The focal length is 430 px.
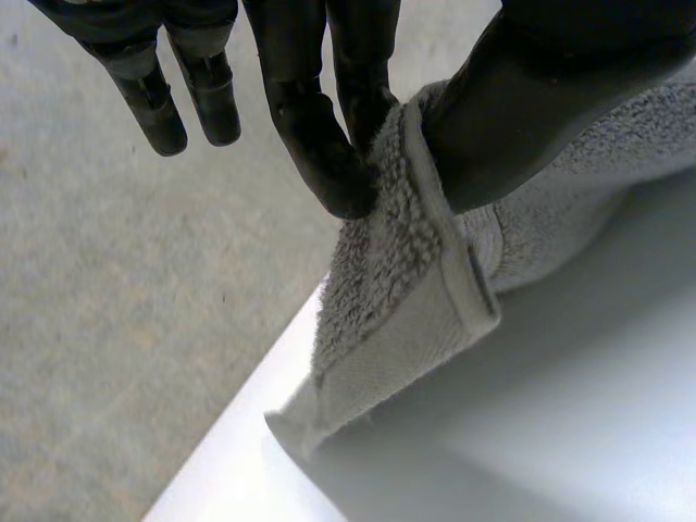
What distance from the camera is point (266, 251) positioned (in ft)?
2.090

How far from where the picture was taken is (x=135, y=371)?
0.539 metres

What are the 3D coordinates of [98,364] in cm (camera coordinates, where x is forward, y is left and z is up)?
(52.0, 30.8, -12.3)

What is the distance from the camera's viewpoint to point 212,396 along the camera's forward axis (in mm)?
584

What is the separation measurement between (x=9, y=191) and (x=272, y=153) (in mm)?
332

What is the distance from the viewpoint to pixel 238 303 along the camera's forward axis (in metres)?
0.611

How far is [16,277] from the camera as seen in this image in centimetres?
48.6

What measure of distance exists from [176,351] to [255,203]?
23.5 centimetres

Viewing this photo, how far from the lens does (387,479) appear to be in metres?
0.280

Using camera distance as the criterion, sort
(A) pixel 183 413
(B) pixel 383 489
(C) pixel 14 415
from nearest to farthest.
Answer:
(B) pixel 383 489, (C) pixel 14 415, (A) pixel 183 413

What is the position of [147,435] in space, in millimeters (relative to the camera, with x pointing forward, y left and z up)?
(541, 258, -219)

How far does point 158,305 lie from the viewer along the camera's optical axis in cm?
55.8

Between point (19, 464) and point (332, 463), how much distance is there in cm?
39.4

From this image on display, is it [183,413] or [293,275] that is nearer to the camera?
[183,413]

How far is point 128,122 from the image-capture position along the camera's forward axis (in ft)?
1.825

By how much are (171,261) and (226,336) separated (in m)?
0.128

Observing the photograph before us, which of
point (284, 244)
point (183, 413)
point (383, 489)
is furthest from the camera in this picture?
point (284, 244)

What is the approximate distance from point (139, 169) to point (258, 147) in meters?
0.170

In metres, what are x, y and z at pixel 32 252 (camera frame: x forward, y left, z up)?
(0.495, 0.371, 0.014)

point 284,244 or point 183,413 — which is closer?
point 183,413

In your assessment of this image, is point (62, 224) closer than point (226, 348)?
Yes

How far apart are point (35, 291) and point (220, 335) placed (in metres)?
0.222

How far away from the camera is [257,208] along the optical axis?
63.4 centimetres
